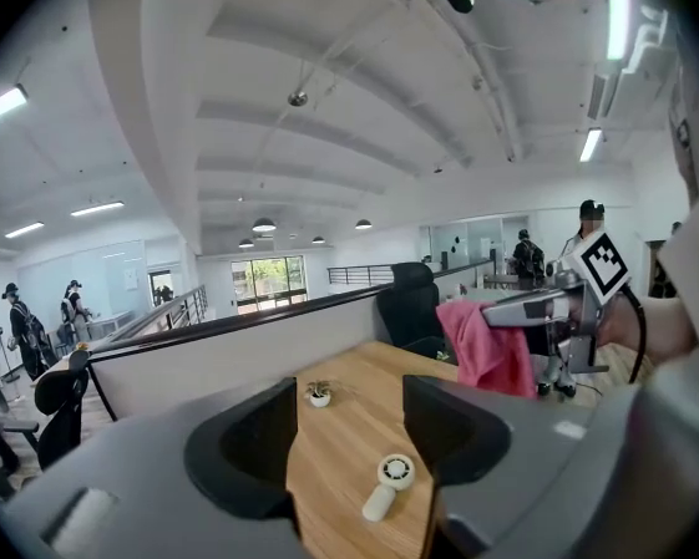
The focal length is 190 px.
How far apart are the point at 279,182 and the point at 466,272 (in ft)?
14.990

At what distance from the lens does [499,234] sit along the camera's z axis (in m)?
4.189

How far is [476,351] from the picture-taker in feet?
0.617

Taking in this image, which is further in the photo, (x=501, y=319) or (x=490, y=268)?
(x=490, y=268)

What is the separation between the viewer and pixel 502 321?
0.177 metres

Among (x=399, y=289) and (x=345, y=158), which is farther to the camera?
(x=345, y=158)

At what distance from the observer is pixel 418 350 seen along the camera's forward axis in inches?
40.12

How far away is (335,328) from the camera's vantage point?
0.894 meters

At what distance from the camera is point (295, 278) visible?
6.297 m

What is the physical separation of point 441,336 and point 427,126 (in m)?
3.647

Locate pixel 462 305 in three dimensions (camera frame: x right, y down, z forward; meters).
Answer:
(0.150, 0.034, 0.224)

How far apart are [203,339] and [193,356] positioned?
0.239 ft

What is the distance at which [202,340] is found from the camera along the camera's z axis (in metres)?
0.541

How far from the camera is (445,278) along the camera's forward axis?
1.665m

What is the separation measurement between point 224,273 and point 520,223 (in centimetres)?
887.5

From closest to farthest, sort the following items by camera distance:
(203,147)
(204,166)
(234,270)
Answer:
(203,147) → (204,166) → (234,270)

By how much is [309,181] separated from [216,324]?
4761 millimetres

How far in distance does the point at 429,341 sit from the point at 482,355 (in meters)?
1.011

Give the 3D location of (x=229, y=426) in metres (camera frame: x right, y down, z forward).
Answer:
(-0.035, 0.043, 0.040)

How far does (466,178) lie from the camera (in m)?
4.216

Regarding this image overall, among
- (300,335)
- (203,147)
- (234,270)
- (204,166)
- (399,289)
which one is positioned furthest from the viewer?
(234,270)

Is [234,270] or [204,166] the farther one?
[234,270]

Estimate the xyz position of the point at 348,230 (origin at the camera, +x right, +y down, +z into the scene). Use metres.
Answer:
(-0.048, -1.735, 6.587)
